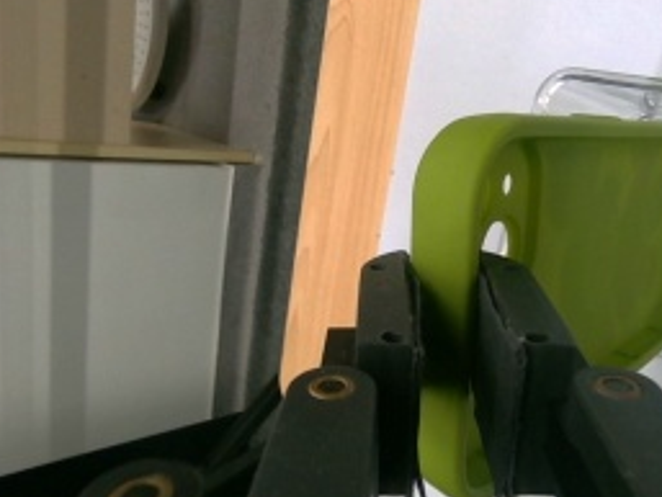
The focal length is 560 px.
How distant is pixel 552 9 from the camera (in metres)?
0.238

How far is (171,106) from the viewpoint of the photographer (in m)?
1.775

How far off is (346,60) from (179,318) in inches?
46.82

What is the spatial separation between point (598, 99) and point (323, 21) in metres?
1.128

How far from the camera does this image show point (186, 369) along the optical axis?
4.938 ft

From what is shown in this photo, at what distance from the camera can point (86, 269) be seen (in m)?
1.256

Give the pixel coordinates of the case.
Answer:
[557,217]

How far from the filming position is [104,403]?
4.498ft

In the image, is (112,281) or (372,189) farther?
(112,281)

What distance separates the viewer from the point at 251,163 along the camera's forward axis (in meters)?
1.452

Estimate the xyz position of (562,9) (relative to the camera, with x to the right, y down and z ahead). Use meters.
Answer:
(0.100, -0.103, 0.234)

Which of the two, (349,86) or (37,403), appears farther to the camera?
(37,403)

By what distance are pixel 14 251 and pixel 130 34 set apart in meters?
0.499

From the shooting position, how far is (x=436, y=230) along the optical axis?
0.093 meters

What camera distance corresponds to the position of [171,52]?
68.46 inches

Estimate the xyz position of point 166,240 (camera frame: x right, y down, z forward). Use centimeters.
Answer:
(-38.5, -1.7, 136.2)

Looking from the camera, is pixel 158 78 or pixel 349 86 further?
pixel 158 78

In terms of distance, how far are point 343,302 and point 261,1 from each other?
48.48 inches
